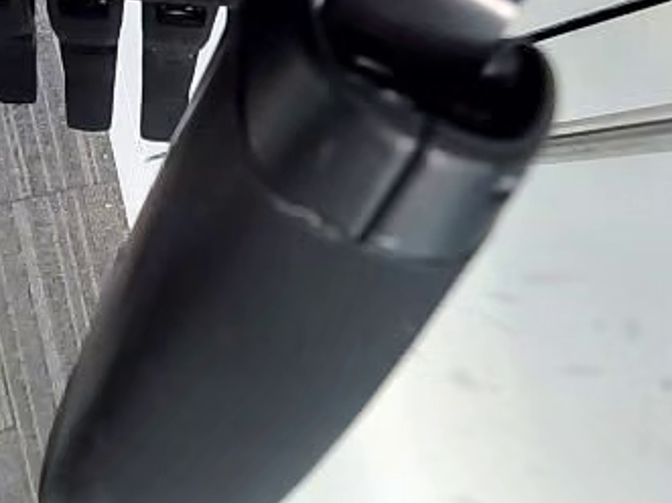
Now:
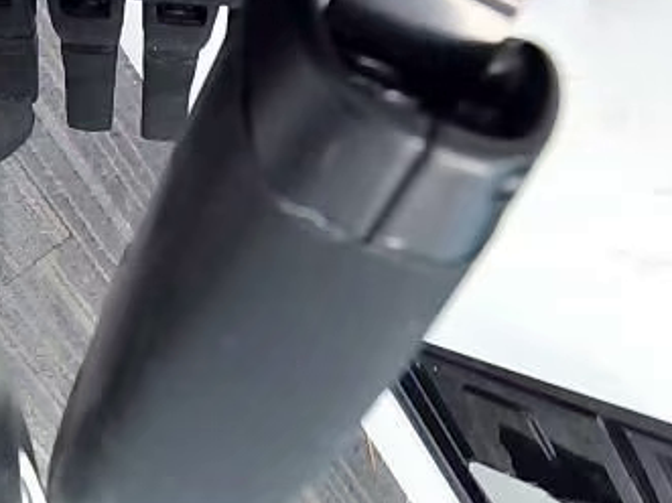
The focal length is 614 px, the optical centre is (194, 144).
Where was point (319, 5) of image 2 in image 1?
on the gripper
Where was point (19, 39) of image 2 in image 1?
on the gripper
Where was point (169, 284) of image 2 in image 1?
on the gripper
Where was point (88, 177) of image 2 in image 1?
[50, 325]
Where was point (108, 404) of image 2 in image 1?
on the gripper
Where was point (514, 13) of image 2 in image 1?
on the gripper
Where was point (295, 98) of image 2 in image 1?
on the gripper
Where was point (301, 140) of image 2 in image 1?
on the gripper
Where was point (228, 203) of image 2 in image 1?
on the gripper
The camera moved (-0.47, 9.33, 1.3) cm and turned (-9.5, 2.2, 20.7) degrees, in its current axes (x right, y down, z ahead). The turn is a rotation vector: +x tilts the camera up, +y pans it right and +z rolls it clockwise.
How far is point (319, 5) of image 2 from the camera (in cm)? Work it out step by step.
Same point in image 1: it moves with the camera, so can't triangulate
Depth ≈ 5.3 cm
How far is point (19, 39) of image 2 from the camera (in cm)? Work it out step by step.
Same point in image 1: it moves with the camera, so can't triangulate
Depth ≈ 12.9 cm
